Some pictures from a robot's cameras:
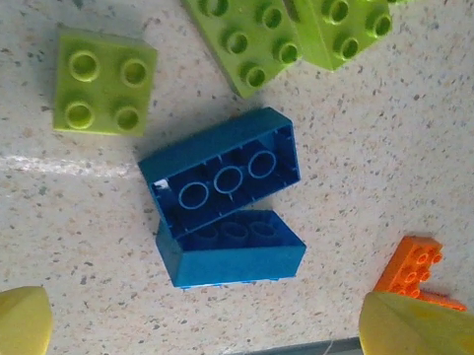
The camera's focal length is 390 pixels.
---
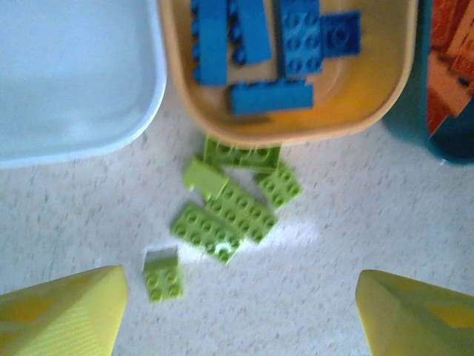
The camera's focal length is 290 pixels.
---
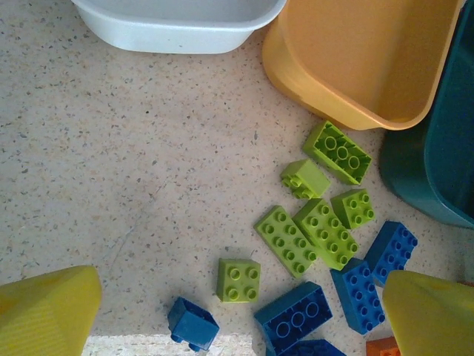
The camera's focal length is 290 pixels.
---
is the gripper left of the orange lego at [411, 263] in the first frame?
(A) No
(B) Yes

B

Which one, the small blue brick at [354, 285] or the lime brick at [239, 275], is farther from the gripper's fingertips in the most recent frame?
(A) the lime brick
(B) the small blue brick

B

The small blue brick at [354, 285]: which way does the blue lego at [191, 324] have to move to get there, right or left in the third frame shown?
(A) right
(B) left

A

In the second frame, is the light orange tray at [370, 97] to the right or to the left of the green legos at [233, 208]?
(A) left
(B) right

B

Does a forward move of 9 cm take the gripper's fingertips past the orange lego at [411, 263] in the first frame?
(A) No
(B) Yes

A

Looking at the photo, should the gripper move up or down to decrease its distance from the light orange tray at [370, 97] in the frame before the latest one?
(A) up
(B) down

A

